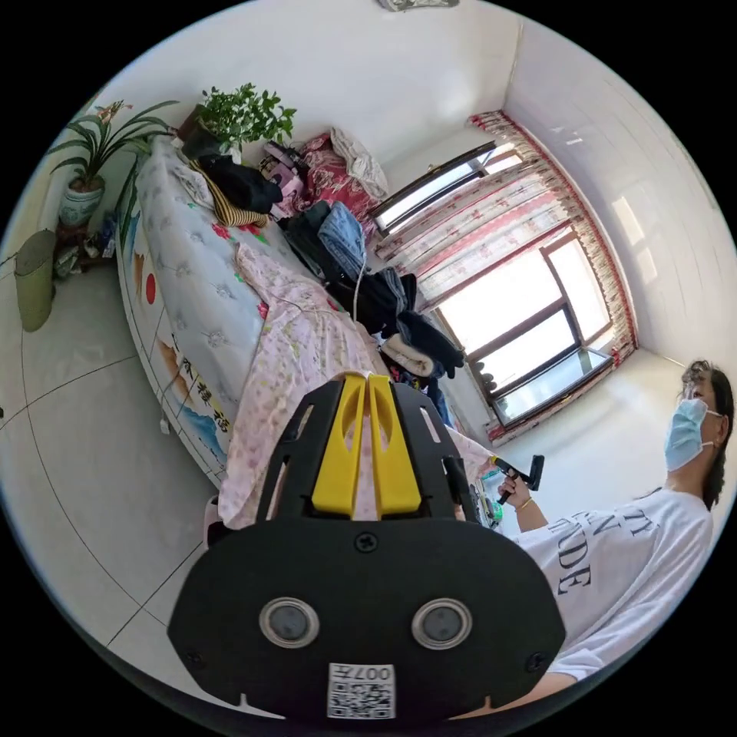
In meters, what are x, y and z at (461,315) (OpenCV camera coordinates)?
(1.065, -0.713, 2.381)

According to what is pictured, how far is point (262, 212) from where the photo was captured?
653 millimetres

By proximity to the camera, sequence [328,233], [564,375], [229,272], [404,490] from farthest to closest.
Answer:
[564,375] > [328,233] > [229,272] > [404,490]

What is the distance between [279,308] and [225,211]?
42.4 centimetres

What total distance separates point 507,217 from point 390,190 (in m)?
1.25

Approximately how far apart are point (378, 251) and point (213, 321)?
6.971 feet

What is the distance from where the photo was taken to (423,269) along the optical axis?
204.8 centimetres

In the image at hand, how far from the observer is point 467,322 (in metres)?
2.40

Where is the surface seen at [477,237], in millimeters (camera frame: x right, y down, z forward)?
(1077, -1416, 1796)

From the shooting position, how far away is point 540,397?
6.901 ft

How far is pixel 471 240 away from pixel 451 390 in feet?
5.48

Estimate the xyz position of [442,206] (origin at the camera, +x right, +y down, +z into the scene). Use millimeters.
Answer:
(725, -1735, 1751)

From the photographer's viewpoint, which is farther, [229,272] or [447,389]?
[447,389]

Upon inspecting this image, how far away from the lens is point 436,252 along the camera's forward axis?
195.9cm

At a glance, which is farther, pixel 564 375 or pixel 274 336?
pixel 564 375

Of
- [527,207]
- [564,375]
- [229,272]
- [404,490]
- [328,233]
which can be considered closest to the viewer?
[404,490]

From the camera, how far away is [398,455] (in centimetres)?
7.7

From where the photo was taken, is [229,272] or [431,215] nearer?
[229,272]

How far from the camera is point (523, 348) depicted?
2.31 m

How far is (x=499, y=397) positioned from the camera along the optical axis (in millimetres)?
2488

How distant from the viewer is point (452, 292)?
203.9cm

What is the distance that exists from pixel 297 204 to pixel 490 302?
2210mm

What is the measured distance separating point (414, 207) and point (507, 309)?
5.236ft
